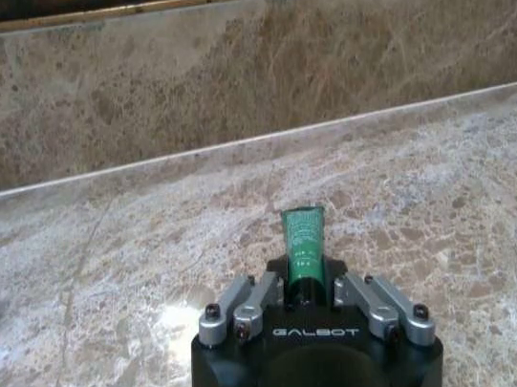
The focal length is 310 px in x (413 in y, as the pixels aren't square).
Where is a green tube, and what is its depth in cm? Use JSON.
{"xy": [302, 223], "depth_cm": 22.1}
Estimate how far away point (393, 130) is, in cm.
36.8
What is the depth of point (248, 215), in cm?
27.9
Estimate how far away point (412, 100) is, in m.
0.410
